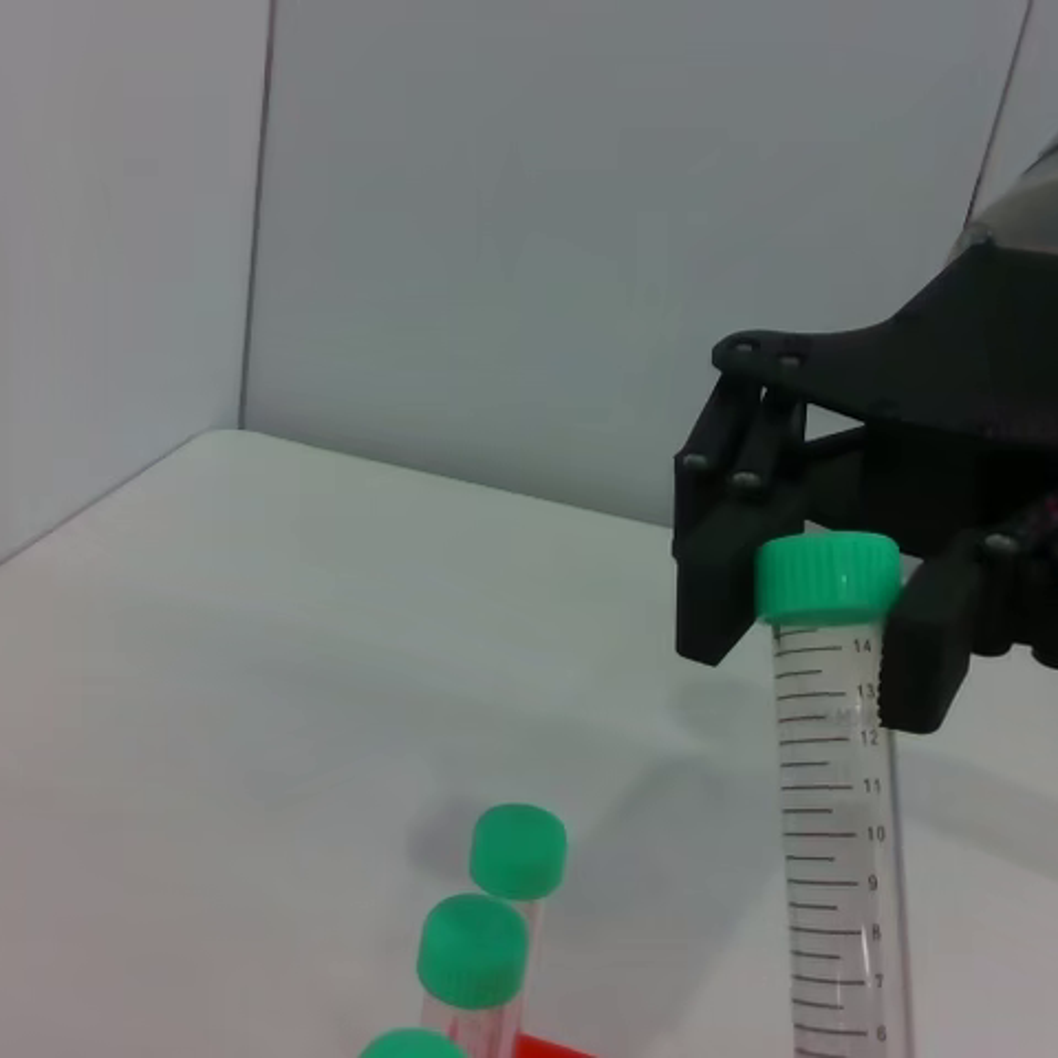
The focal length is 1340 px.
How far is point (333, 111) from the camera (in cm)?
73.8
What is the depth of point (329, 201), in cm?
75.7
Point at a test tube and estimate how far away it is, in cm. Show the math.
Position in the image: (474, 935)
Opposite edges: (417, 969), (524, 982)
Size in pixels = sqrt((524 - 417)^2 + (982 - 969)^2) = 108 px
True size: about 2.0 cm
Distance = focal length * true size / size in pixels = 1340 * 2.0 / 108 = 24.8 cm
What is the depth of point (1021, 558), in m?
0.220
